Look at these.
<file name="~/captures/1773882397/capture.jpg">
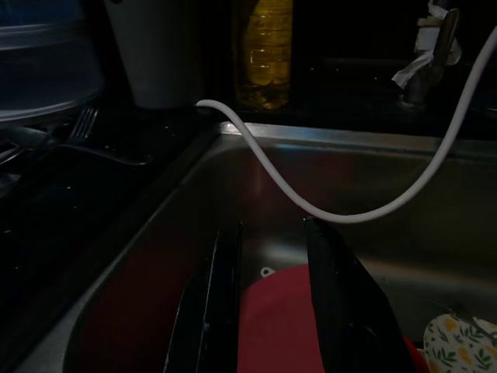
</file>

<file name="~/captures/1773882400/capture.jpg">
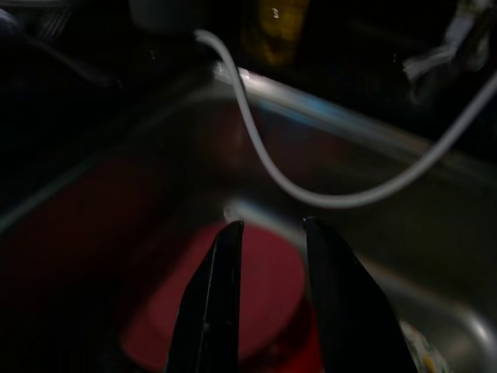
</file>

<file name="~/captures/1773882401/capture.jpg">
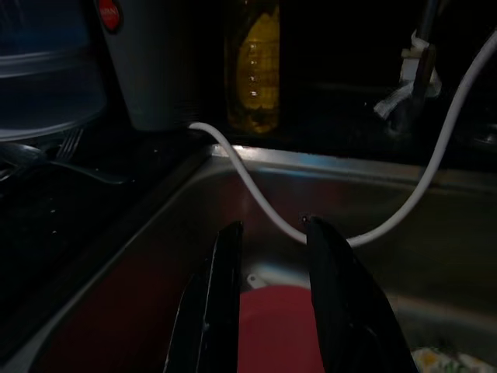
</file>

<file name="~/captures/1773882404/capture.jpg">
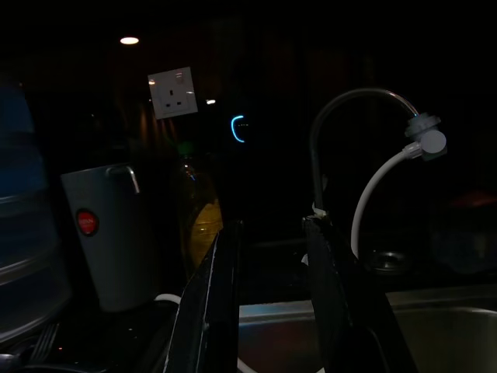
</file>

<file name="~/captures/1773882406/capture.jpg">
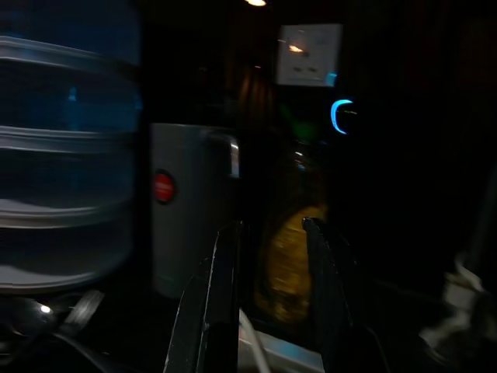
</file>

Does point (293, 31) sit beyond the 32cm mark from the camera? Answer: Yes.
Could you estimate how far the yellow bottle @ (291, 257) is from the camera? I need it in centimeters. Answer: Looks like 42.1cm.
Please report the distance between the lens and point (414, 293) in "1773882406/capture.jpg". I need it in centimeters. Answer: Looks like 42.1cm.
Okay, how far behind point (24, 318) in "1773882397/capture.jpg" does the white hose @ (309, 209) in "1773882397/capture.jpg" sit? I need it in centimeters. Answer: Roughly 21.9cm.
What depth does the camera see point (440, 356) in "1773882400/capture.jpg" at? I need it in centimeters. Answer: 38.4cm.
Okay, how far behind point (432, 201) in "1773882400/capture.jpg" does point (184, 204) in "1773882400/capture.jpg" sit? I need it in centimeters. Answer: My estimate is 8.9cm.
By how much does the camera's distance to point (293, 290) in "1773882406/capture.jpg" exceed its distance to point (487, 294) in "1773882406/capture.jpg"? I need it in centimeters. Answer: 11.1cm farther.
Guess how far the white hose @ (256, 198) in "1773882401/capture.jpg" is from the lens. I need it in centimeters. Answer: Approximately 40.6cm.
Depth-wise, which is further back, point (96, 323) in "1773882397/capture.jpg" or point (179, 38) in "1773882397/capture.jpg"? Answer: I'd go with point (179, 38) in "1773882397/capture.jpg".
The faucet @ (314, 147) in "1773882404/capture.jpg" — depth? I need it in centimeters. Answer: Approximately 49.8cm.
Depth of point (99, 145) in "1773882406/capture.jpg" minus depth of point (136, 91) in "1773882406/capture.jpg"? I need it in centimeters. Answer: I'd say -9.7cm.
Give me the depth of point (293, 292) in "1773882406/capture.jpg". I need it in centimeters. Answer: Looks like 42.1cm.
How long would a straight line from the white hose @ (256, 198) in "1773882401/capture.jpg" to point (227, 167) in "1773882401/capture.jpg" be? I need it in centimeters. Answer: 5.9cm
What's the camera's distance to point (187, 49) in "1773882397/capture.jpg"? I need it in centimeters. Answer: It's about 40.6cm away.
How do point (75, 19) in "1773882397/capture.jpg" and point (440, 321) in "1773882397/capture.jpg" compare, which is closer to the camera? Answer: point (440, 321) in "1773882397/capture.jpg"
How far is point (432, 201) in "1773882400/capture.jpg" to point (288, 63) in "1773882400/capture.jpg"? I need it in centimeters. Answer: 24.1cm or so.
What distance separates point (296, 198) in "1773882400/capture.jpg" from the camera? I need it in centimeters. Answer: Looks like 42.7cm.
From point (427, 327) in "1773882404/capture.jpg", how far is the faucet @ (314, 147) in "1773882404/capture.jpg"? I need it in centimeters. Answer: 31.0cm
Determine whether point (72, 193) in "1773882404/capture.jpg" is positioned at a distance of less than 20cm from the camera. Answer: No.
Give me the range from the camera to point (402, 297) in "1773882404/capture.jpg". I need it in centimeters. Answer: Estimated at 47.0cm.
